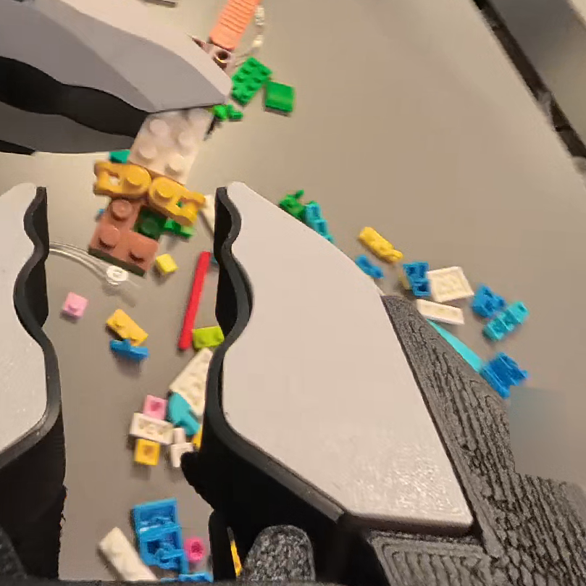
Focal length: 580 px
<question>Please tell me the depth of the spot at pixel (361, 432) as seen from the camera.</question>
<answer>78 millimeters</answer>
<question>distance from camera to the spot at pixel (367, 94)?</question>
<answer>366 millimeters</answer>
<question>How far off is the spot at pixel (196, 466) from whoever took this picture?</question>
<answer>228 millimeters</answer>
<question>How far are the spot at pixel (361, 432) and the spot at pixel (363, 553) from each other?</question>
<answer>14 millimeters</answer>
